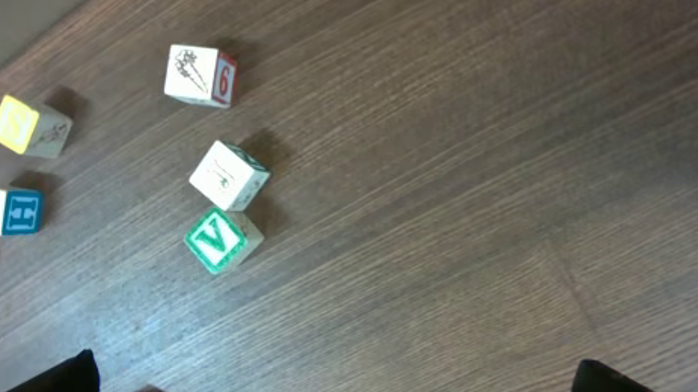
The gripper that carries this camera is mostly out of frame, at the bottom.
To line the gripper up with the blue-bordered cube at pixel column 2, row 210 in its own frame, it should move 214 mm left and 61 mm down.
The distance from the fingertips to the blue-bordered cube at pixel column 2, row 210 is 303 mm.
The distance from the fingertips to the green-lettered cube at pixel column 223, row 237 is 195 mm.
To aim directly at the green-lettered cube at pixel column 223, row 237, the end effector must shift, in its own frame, down.
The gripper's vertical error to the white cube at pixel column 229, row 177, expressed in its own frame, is 31 mm down.
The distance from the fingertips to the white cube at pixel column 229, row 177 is 199 mm.
